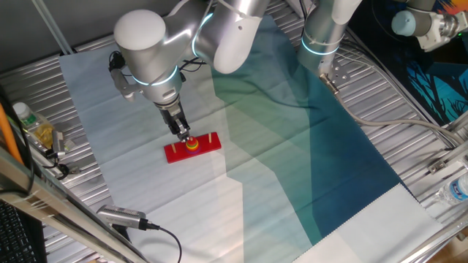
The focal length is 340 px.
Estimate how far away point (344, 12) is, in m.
0.928
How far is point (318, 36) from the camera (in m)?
1.027
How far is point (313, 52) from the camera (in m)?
1.089
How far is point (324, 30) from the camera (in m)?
1.000
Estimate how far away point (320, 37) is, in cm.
102.8
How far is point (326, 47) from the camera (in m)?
1.062
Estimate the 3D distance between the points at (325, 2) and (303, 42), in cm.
18.3
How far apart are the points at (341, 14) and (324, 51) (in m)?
0.156
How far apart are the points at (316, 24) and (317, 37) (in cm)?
4.4
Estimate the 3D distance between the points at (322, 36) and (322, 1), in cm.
11.4
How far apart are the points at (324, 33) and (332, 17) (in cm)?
7.0
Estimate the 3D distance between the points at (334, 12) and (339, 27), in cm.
7.6
